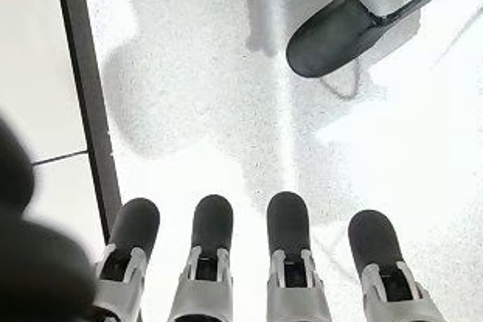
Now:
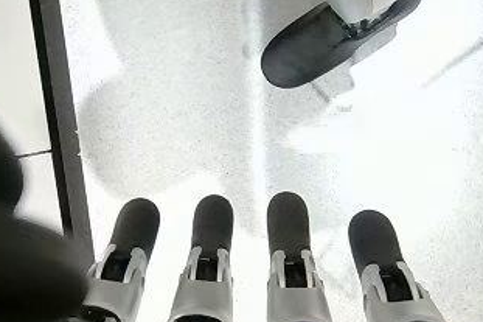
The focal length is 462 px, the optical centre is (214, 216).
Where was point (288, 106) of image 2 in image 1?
[314, 95]
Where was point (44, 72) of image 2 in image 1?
[76, 73]
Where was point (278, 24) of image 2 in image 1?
[303, 14]
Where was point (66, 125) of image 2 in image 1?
[98, 126]
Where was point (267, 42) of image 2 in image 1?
[292, 33]
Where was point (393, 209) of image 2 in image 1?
[424, 192]
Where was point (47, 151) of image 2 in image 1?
[83, 152]
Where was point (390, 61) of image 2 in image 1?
[416, 45]
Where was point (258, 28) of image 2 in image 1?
[282, 21]
